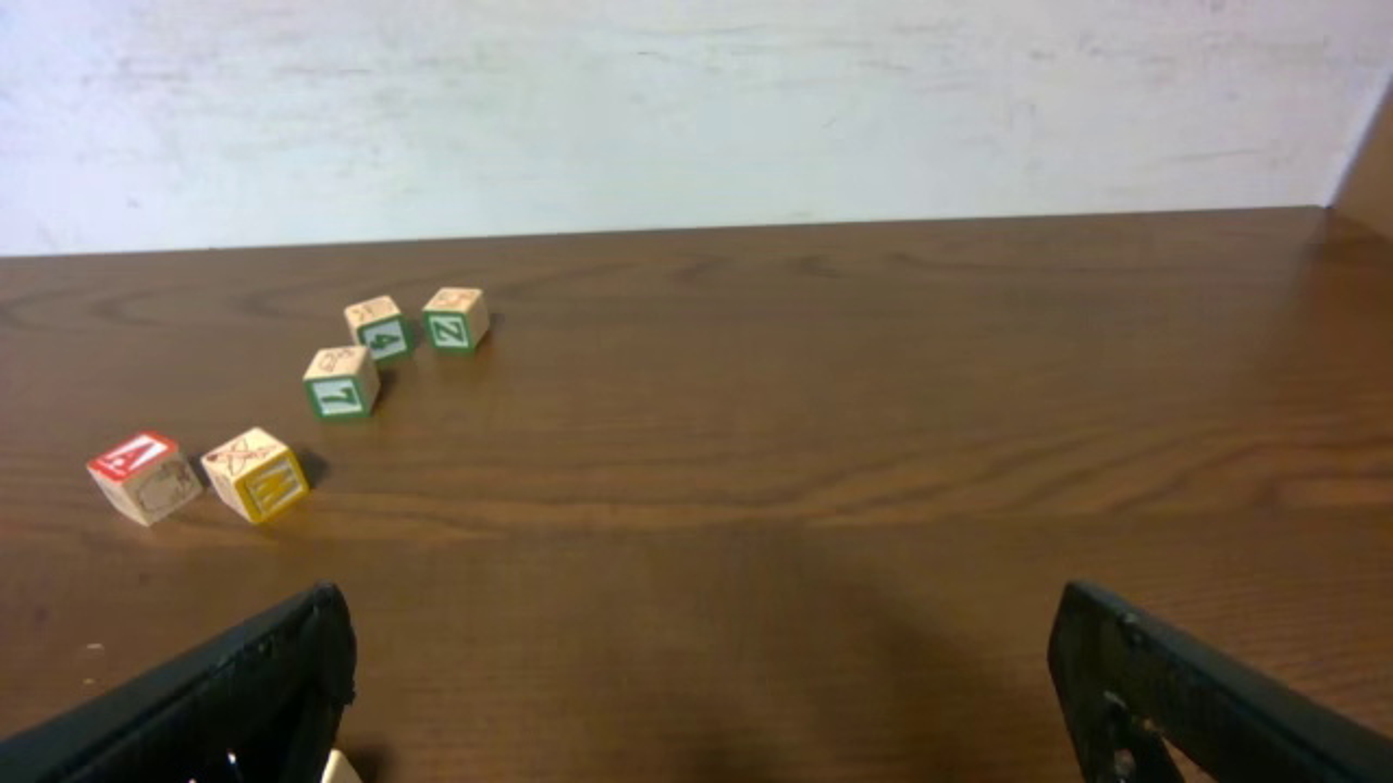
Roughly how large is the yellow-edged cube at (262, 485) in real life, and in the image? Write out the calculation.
Actual span ≈ 4.1 cm
Endpoints: (234, 438), (278, 511)
Span in pixels = sqrt((278 - 234)^2 + (511 - 438)^2) = 85 px
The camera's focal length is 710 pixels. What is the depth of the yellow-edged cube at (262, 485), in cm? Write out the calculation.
Distance from the camera = focal length * actual span / span in pixels = 710 * 4.1 / 85 = 34.2 cm
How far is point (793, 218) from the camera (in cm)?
60.9
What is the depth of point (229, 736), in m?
0.070
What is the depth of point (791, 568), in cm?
30.7
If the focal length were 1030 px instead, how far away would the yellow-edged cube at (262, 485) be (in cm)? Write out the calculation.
Distance from the camera = focal length * actual span / span in pixels = 1030 * 4.1 / 85 = 49.7 cm
